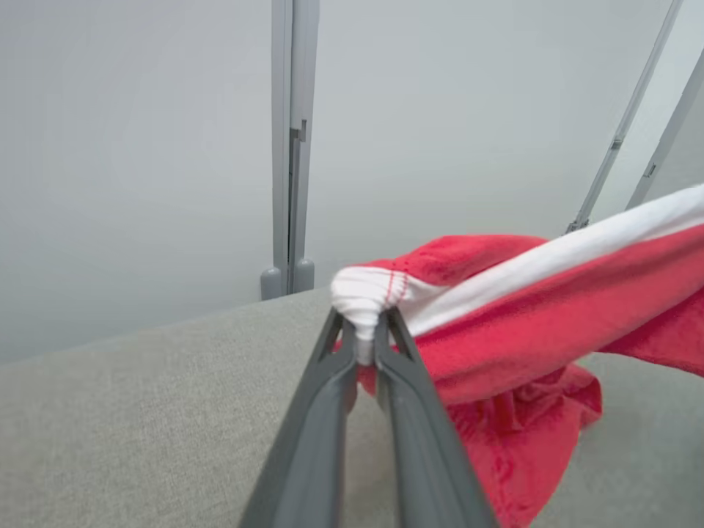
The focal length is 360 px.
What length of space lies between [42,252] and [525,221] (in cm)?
108.7

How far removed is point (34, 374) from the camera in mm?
287

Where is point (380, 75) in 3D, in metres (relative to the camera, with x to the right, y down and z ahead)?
(0.050, -0.319, 0.621)

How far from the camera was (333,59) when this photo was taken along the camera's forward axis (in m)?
0.57

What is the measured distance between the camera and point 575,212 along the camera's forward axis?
1.16 m

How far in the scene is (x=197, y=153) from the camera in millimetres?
536

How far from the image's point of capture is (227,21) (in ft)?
1.57

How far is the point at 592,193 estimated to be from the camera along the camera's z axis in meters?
1.12

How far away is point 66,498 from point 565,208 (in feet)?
4.20

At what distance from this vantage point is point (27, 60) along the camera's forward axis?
1.317 feet

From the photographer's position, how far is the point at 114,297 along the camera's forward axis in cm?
57.1

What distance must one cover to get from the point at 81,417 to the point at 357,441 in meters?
0.19

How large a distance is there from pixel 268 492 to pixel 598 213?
1392mm

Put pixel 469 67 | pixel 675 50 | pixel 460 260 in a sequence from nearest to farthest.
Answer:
pixel 460 260 < pixel 469 67 < pixel 675 50

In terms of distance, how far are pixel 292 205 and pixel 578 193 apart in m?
0.95

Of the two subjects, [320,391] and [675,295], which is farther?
[675,295]

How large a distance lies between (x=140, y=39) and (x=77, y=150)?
0.16m

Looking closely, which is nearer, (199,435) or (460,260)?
(460,260)

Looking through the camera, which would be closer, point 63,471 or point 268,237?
point 63,471

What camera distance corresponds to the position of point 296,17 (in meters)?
0.52

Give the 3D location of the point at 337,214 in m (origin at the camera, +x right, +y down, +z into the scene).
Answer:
(-0.027, -0.097, 0.722)

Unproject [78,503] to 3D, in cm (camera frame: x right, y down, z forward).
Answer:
(-15.6, 13.6, 20.0)

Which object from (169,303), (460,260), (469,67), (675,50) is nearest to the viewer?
(460,260)
